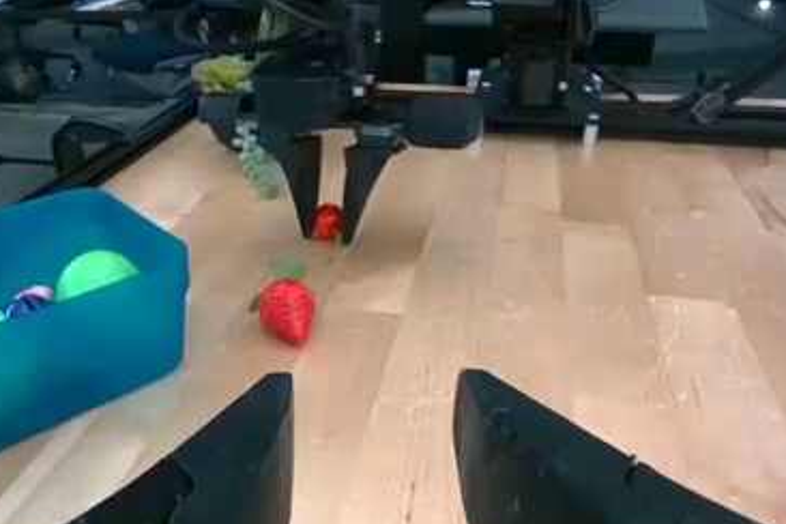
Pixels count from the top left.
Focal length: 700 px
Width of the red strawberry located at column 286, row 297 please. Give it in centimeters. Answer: 2.9
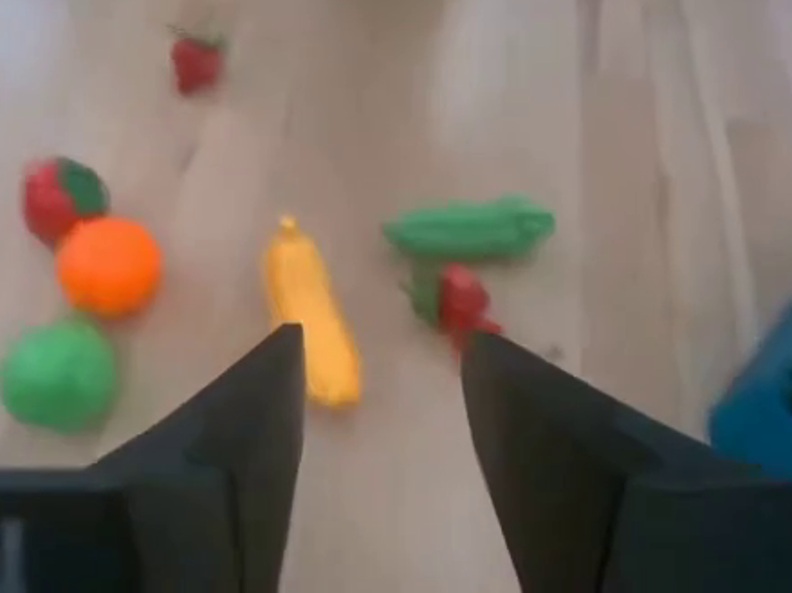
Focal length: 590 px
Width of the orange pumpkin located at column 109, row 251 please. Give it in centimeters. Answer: 5.0
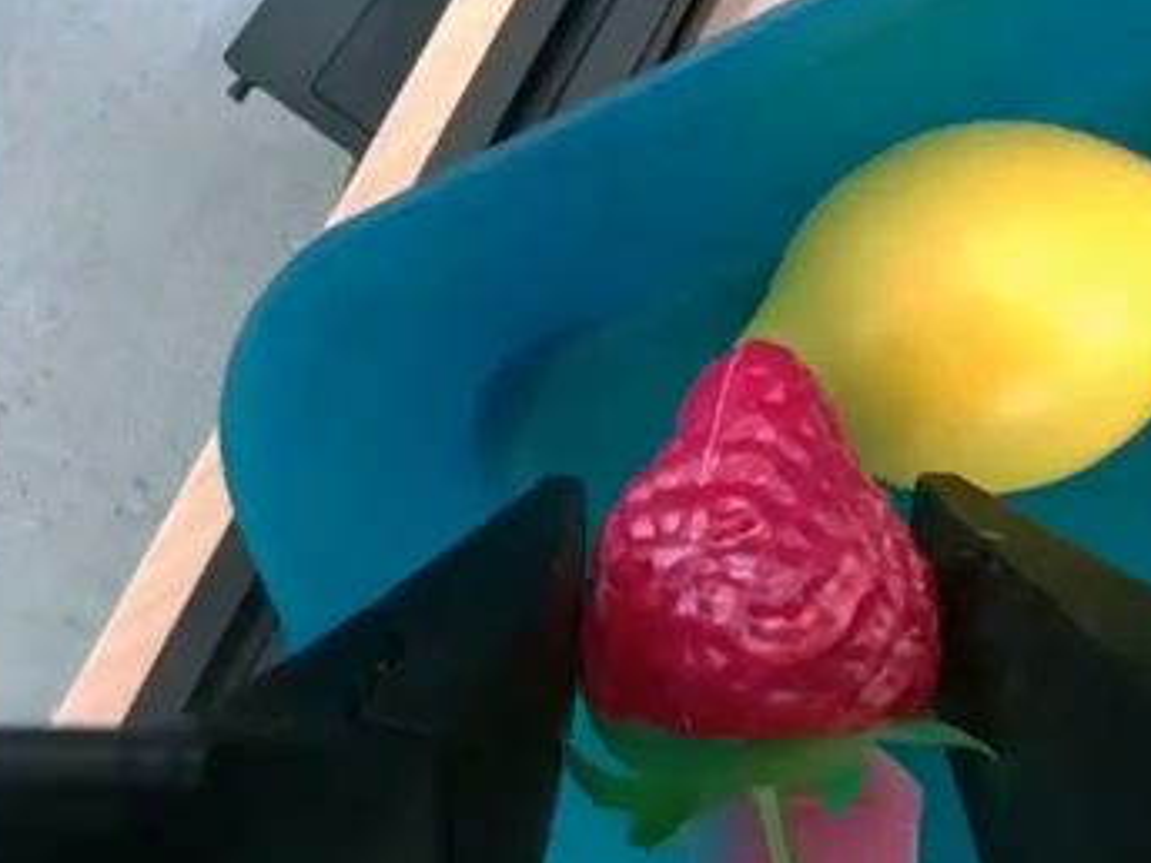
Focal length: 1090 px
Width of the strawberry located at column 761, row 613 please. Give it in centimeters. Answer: 2.7
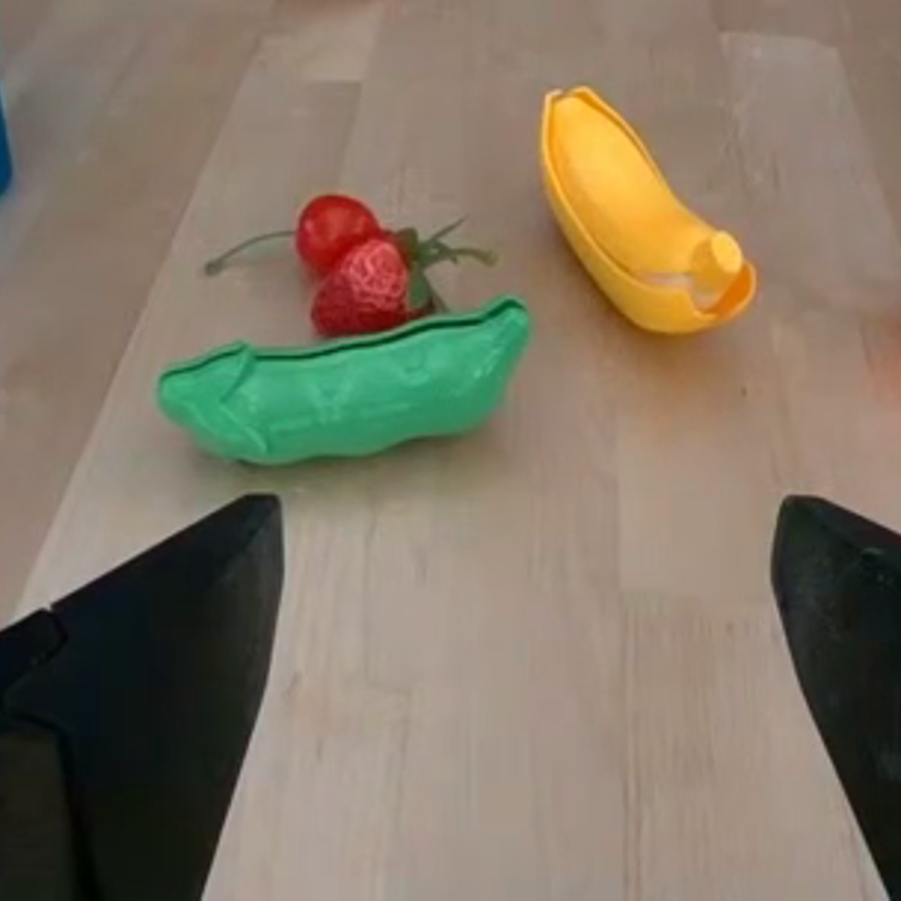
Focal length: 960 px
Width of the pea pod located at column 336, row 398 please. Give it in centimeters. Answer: 2.8
